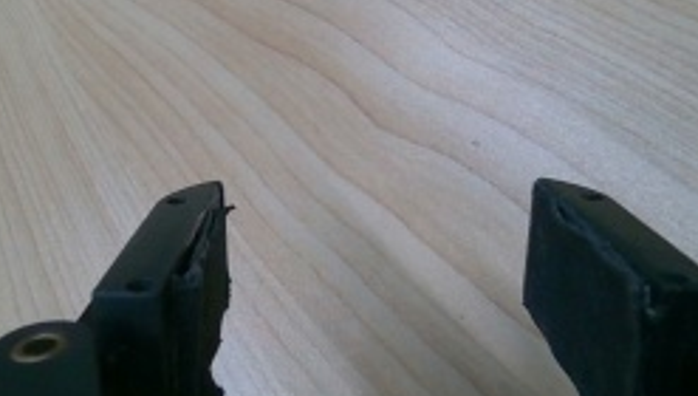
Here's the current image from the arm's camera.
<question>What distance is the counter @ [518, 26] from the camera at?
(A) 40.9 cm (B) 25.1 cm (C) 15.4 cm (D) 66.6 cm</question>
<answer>C</answer>
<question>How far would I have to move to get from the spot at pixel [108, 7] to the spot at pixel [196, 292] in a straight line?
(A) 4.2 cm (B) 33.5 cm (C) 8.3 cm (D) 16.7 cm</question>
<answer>D</answer>
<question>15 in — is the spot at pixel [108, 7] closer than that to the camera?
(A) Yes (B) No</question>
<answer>A</answer>
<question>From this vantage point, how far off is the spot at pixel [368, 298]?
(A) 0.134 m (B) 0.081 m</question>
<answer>A</answer>
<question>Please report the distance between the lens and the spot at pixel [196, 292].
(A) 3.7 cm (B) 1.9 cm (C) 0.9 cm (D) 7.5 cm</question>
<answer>D</answer>
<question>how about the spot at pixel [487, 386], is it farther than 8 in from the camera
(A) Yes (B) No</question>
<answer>B</answer>
